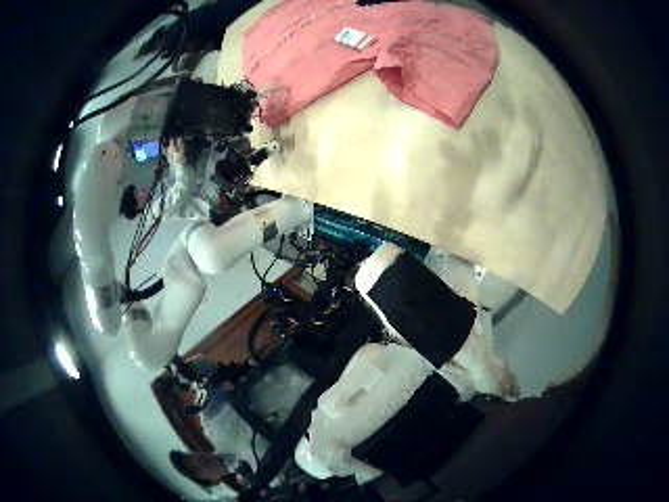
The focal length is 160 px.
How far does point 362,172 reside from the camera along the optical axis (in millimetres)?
279

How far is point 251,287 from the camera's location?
1624 mm

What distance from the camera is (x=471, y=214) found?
201mm

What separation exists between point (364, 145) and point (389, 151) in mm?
47

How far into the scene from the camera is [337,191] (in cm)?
33.0

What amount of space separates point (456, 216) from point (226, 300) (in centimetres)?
189.3

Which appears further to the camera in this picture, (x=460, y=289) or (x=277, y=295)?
(x=277, y=295)

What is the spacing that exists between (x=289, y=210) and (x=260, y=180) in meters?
0.163

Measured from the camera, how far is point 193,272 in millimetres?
285

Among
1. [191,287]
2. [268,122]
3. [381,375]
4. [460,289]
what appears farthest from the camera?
[268,122]

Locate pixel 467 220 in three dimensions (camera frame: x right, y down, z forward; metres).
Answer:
(0.231, -0.044, 0.209)

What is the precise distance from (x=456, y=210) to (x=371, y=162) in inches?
6.73

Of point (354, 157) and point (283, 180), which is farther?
point (283, 180)

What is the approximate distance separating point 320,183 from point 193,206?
135.3 cm

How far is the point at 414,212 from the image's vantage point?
260mm

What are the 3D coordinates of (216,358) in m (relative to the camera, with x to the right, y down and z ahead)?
(-1.003, 0.991, 1.007)

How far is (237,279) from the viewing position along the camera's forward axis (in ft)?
5.486

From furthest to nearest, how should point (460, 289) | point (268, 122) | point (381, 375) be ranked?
1. point (268, 122)
2. point (460, 289)
3. point (381, 375)

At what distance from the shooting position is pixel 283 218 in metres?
0.404

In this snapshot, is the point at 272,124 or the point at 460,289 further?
the point at 272,124

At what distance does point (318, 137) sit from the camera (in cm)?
28.6

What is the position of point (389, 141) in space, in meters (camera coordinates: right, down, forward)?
(0.100, -0.176, 0.222)

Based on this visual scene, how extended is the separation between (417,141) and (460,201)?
0.120m
